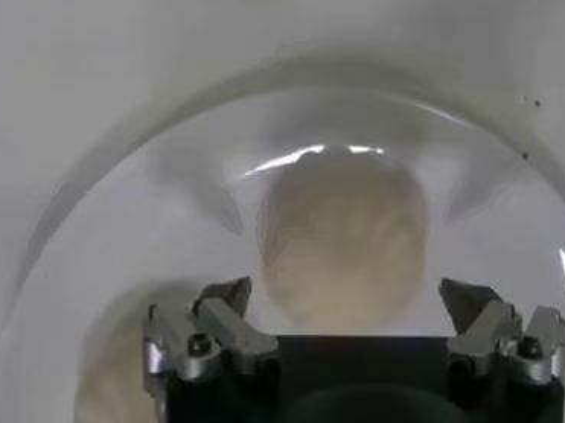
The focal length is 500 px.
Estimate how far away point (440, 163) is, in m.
0.262
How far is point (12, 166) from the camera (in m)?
0.249
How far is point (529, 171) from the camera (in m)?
0.260
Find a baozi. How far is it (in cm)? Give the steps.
Location: (341, 239)
Edges: (258, 240), (427, 240)
Apparent size = 427 - 258 = 169 px
Real size ≈ 8.9 cm
Distance from the camera = focal length * real size / apparent size = 500 * 8.9 / 169 = 26.3 cm
